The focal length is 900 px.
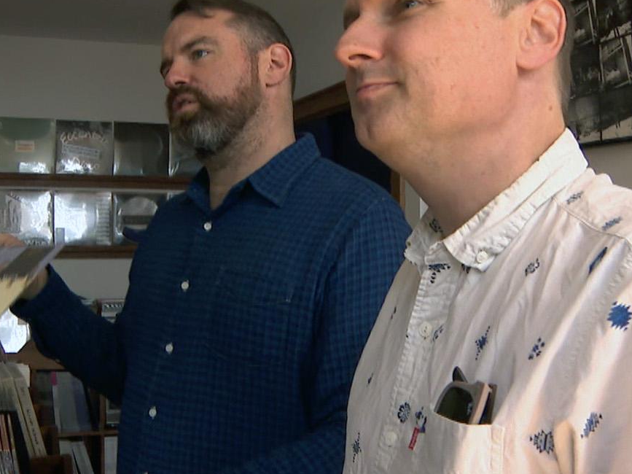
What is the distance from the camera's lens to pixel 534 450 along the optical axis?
2.14 ft

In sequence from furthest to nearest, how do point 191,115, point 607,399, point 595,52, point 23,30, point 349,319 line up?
point 23,30 > point 595,52 > point 191,115 > point 349,319 > point 607,399

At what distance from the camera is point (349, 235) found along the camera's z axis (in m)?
1.44

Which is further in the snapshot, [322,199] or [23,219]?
[23,219]

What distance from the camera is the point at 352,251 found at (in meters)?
1.42

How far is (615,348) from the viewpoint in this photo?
625 mm

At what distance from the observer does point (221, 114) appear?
5.36 feet

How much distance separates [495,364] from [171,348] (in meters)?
0.93

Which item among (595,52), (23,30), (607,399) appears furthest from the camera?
(23,30)

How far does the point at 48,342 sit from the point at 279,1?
101 inches

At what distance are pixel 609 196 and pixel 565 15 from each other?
213 millimetres

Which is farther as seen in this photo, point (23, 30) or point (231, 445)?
point (23, 30)

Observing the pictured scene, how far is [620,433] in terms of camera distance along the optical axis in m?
0.61

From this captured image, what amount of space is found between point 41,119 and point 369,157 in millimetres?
1901

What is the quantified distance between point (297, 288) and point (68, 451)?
96.4 inches

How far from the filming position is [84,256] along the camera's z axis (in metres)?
4.87

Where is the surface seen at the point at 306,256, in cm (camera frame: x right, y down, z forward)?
(-2, 3, 146)

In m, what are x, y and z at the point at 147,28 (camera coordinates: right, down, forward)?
(-0.88, -1.09, 4.62)

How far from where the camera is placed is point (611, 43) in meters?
2.19

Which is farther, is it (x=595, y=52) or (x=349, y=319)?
(x=595, y=52)

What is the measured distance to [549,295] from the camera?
2.29 ft

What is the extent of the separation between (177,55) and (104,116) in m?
3.40

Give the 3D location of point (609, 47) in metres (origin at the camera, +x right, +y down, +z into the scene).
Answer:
(0.71, -0.46, 2.20)
